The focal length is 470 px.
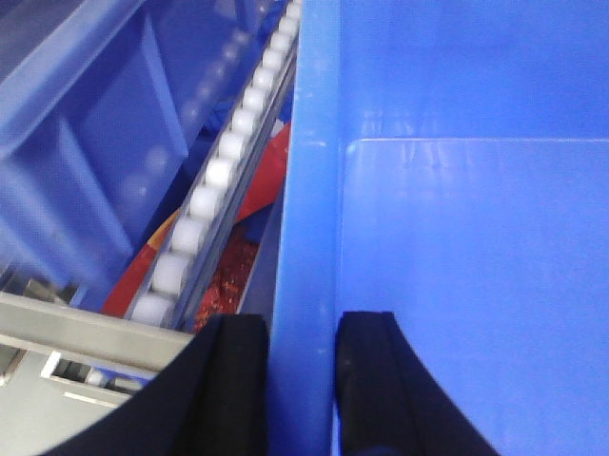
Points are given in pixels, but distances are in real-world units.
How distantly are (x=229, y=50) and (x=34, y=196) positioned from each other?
1.013ft

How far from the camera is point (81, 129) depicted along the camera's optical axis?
26.7 centimetres

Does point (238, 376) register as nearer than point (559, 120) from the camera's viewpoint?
Yes

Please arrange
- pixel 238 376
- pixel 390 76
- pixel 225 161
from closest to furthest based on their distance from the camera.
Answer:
pixel 238 376, pixel 390 76, pixel 225 161

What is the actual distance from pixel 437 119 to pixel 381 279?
0.391 feet

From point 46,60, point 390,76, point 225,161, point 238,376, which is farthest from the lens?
point 225,161

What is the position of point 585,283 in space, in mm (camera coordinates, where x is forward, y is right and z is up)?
(280, 172, -45)

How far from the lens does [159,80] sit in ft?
1.161

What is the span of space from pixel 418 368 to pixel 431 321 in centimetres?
19.8

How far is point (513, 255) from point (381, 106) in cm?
12.7

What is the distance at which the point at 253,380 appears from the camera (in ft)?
0.284

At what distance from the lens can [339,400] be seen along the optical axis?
98 mm

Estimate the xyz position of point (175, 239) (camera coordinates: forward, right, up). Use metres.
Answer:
(0.370, -0.093, -0.026)

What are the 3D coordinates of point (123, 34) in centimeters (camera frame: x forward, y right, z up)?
(29.0, -10.5, 10.6)

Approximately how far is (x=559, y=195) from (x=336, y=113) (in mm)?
207

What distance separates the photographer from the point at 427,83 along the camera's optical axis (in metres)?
0.300

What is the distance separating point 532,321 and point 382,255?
0.301 feet

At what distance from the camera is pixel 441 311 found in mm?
277

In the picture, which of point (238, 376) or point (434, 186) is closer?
point (238, 376)

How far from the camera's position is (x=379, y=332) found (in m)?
0.099

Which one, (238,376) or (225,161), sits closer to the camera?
(238,376)

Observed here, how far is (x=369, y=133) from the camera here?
0.343 meters

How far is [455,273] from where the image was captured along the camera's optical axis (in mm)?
288
